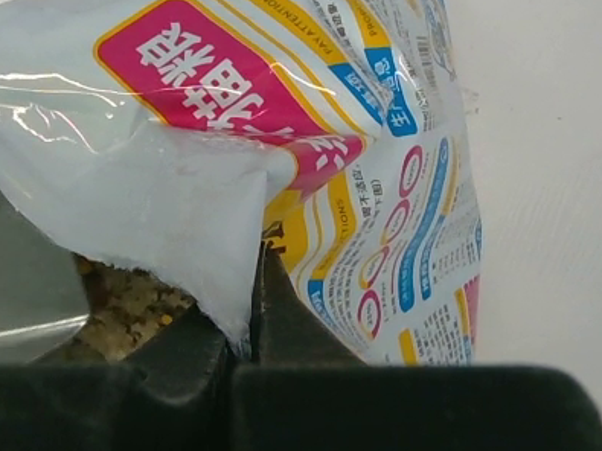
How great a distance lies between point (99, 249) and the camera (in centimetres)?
12.4

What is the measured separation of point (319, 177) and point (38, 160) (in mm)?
71

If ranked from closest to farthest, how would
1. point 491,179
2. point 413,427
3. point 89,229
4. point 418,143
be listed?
1. point 413,427
2. point 89,229
3. point 418,143
4. point 491,179

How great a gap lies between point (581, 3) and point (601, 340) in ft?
0.811

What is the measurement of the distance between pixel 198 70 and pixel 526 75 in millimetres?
335

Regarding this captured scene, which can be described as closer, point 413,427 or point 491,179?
point 413,427

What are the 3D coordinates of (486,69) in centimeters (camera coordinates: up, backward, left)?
(11.0, -41.9, -13.1)

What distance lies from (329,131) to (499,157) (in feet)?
0.967

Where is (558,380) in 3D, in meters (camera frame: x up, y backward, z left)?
(-0.009, -0.036, -0.015)

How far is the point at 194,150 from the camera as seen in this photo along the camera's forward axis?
0.140 m

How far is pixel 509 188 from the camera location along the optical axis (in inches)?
17.01

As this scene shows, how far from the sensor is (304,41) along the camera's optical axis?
175 mm

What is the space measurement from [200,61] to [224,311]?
82mm

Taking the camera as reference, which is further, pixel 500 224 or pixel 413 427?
pixel 500 224

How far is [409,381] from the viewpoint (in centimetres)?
3.5

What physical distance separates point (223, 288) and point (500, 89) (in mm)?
364

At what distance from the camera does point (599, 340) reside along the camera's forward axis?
456 millimetres

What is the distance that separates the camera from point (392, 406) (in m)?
0.034

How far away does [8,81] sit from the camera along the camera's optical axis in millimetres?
144

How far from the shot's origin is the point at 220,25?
0.166 m

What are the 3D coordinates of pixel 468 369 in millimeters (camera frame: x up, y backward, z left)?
(-8, -35, -9)

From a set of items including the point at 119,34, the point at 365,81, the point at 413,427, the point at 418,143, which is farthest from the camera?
the point at 418,143
